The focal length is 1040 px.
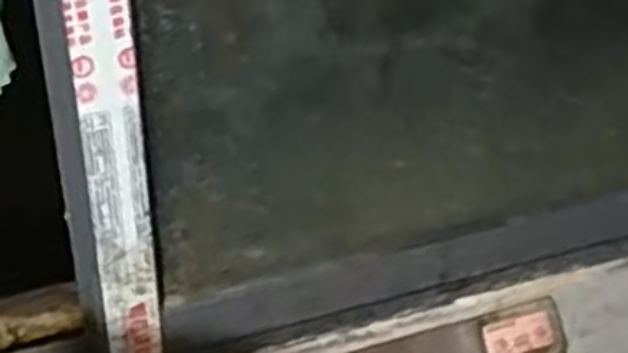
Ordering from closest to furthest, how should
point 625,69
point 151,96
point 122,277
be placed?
1. point 151,96
2. point 122,277
3. point 625,69

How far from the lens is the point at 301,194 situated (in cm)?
81.6

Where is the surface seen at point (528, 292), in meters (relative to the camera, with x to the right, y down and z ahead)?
(0.187, 0.101, 0.941)

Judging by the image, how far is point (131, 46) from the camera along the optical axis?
668mm

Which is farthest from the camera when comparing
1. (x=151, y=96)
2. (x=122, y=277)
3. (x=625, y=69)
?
(x=625, y=69)

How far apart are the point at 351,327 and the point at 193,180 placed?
0.213m

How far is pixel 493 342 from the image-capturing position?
0.924 metres

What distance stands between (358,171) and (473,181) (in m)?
0.122

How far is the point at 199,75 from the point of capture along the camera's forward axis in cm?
71.9

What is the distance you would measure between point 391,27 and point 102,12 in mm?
217

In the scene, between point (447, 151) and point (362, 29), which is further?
point (447, 151)

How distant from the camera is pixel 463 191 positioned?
2.933ft

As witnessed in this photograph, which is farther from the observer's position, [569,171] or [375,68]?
[569,171]

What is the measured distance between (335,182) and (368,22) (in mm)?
136

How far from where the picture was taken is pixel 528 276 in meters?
0.957

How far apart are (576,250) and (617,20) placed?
22.1 centimetres

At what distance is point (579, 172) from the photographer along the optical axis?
0.904 m

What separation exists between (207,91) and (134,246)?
132mm

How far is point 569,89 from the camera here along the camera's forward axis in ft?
2.740

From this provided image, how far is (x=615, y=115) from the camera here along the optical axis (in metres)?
0.875

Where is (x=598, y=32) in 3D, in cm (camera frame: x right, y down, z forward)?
(22.6, -11.5, 84.6)

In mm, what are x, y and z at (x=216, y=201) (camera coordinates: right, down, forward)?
(-75, 19, 794)

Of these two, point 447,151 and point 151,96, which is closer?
point 151,96
